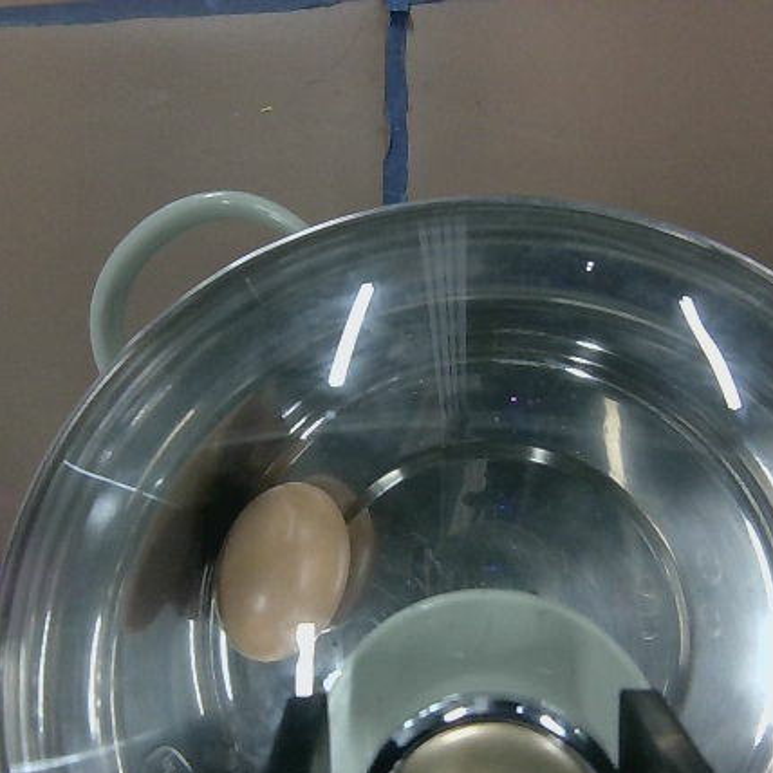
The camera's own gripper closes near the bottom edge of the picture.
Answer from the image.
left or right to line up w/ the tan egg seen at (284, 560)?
left
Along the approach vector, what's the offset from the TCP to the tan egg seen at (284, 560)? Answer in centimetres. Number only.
10.3
